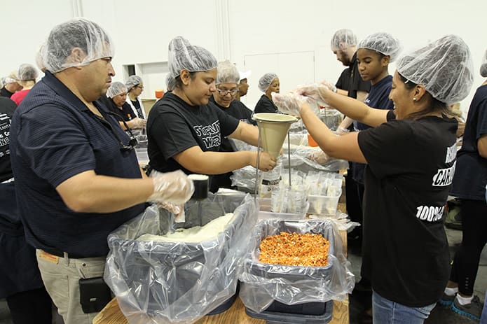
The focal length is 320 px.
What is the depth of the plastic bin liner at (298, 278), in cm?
93.7
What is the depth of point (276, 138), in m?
1.23
